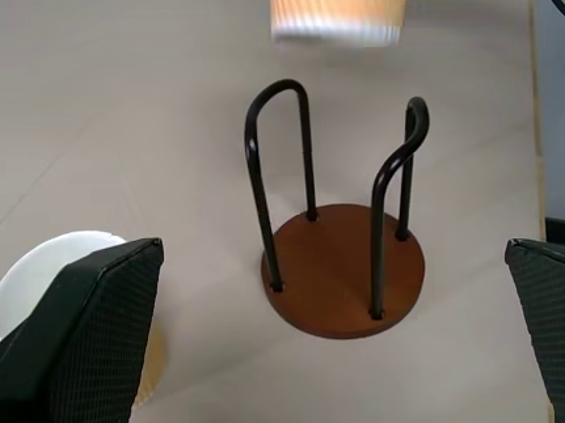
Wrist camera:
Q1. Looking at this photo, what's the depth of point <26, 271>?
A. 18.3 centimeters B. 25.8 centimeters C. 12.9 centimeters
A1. B. 25.8 centimeters

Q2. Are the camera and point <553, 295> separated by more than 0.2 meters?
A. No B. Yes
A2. A. No

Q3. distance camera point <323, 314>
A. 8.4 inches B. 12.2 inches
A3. B. 12.2 inches

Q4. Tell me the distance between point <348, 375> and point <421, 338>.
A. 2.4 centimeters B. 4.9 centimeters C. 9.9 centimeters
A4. B. 4.9 centimeters

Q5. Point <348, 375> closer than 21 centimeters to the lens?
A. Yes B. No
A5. B. No

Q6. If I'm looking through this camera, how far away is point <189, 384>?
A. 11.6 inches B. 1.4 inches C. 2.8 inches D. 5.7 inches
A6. A. 11.6 inches

